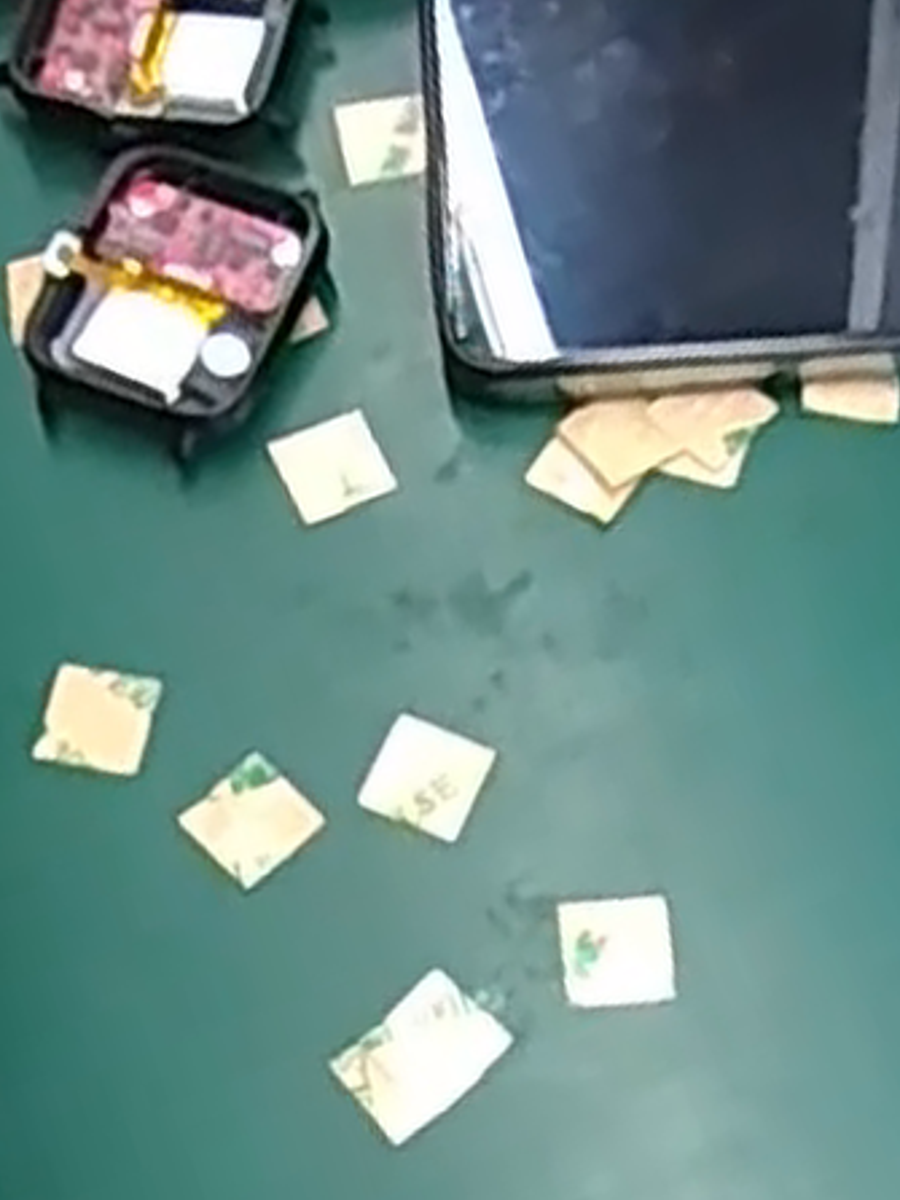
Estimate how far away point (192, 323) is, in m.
0.312
